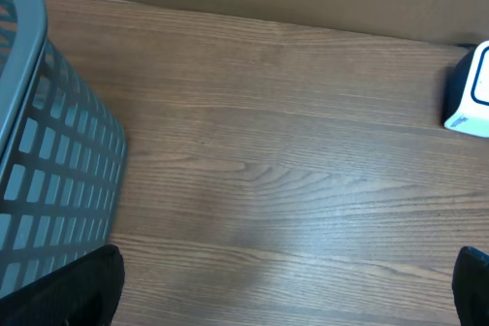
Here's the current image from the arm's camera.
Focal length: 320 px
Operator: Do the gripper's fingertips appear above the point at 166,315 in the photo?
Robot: yes
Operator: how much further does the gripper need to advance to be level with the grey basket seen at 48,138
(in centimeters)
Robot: 18.0
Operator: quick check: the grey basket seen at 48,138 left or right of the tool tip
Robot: left
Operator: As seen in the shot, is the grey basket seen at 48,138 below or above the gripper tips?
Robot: above
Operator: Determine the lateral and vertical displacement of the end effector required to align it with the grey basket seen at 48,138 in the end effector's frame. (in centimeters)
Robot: 20.7 left, then 3.7 down
